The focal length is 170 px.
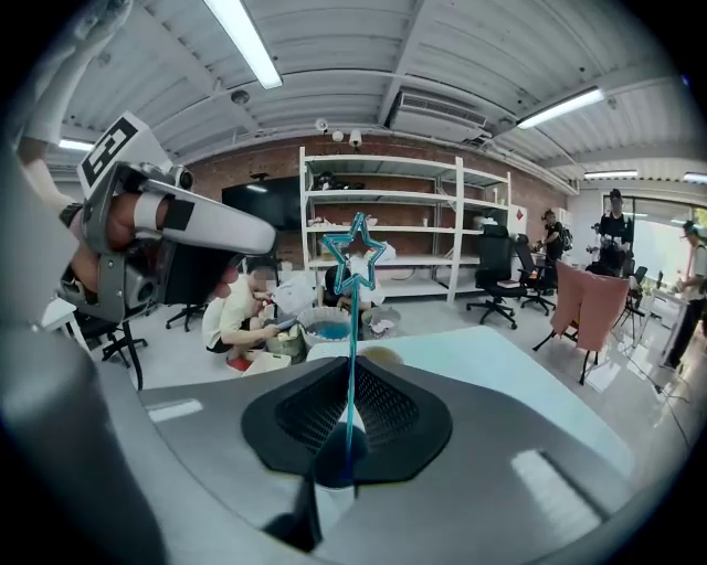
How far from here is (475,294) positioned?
2.328m

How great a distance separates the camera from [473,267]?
2.592 m

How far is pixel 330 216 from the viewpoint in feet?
7.822

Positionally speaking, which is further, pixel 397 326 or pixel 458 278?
pixel 458 278

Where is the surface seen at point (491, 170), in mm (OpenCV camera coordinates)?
(2510, -1971, 2229)

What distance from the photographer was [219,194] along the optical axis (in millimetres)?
2207

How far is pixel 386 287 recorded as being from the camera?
7.725ft

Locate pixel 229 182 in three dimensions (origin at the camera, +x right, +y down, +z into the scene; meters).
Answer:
(-2.068, -1.580, 2.164)

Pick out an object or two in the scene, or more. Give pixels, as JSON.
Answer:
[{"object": "upright star stick", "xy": [351, 321]}]

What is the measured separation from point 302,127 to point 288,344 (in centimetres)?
285.5

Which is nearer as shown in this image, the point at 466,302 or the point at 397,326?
the point at 397,326

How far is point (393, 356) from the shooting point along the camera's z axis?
1.246 ft

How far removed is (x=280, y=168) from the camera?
2.166 meters

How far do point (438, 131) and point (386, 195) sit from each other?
4.762 feet

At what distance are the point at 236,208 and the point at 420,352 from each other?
2.590 metres

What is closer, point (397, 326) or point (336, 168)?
point (397, 326)

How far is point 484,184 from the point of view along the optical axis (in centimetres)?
214.4

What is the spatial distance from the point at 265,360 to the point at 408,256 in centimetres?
209.1
